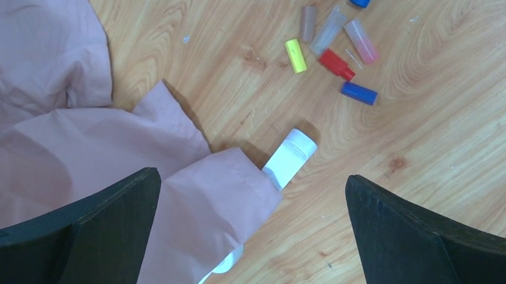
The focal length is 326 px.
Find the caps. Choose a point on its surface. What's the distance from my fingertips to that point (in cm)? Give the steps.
Where the fingertips would meet: pixel (250, 177), depth ~ 14.9 cm
Caps: pixel (335, 65), depth ~ 28.8 cm
Ahead = object depth - fingertip depth = 28.8 - 14.9 = 13.9 cm
Right of the fingertips ~ 7.5 cm
Down from the fingertips ~ -8.2 cm
Straight-line distance = sqrt(ahead**2 + right**2 + down**2) = sqrt(13.9**2 + 7.5**2 + (-8.2)**2) = 17.8 cm
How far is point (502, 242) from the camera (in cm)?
7.4
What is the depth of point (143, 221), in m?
0.13
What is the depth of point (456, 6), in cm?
24.8
